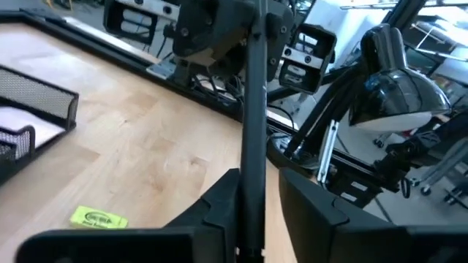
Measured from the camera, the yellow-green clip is 23.6 cm away.
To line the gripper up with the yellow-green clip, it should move 14.8 cm left and 10.5 cm down.
